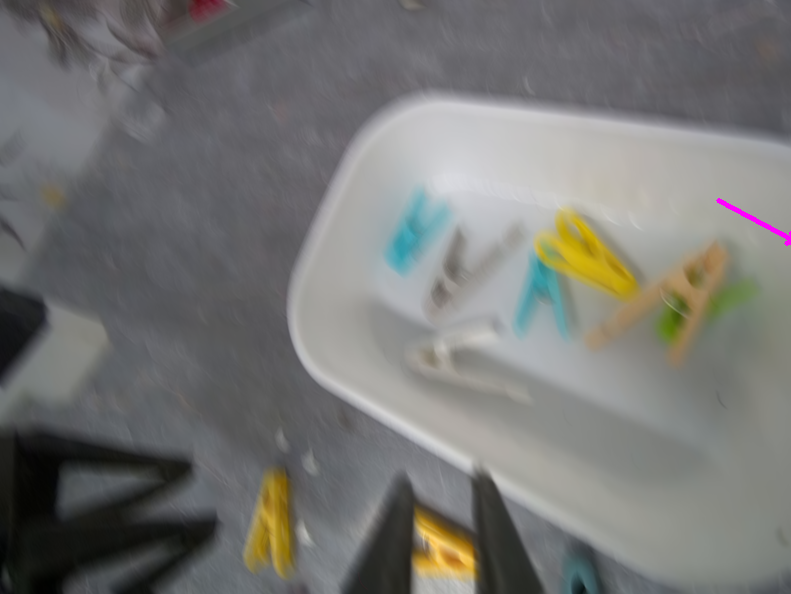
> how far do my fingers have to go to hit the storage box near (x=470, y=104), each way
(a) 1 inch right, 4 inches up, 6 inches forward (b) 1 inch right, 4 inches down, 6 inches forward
a
